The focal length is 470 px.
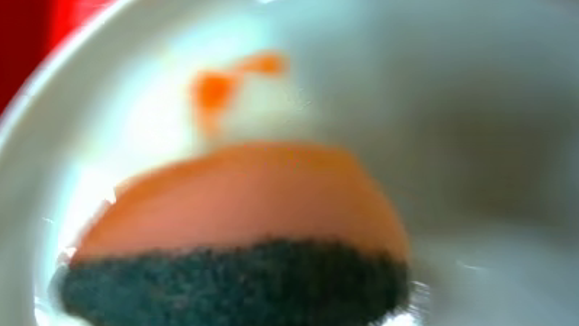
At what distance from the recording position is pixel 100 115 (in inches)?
3.75

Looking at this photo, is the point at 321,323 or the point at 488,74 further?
the point at 488,74

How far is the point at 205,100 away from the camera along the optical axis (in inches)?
3.86

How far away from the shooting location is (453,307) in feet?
0.434

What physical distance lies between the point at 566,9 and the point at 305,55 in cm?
5.5

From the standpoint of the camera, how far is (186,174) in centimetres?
9.9

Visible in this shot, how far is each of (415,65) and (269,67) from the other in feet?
0.104

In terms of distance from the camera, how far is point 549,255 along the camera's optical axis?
130mm

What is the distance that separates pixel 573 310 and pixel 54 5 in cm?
15.4

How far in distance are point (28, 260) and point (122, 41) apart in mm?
55

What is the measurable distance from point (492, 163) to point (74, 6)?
0.099 metres

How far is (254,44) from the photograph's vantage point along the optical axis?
0.095 metres

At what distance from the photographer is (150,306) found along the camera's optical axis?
7.7cm

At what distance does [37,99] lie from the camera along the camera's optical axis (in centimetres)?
9.0

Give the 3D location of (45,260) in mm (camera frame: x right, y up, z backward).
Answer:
(-57, -23, -104)

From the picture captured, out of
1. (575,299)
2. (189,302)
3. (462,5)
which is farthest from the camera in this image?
(575,299)

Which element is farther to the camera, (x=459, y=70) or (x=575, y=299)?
(x=575, y=299)

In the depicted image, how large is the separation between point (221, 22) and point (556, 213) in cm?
9.5

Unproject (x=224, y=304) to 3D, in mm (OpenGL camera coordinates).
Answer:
(-11, -23, -75)

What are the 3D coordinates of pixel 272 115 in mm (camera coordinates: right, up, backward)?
(-4, 10, -102)

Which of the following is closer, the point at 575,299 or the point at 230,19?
the point at 230,19

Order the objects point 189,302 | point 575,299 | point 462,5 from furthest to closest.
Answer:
point 575,299, point 462,5, point 189,302

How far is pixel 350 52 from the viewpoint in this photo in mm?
100
